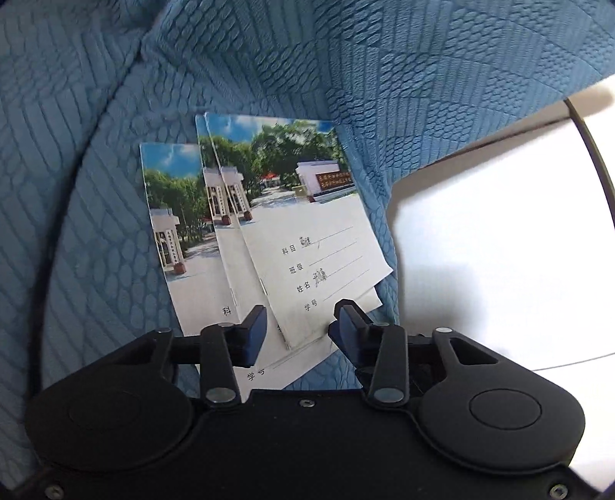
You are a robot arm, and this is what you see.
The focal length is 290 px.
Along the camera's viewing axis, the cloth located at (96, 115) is 5.1 in out.
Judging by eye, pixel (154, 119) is 6.2 in from the camera.
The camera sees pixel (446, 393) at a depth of 2.2 in.
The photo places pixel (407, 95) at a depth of 9.7 in.
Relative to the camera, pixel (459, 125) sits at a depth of 11.0 in.
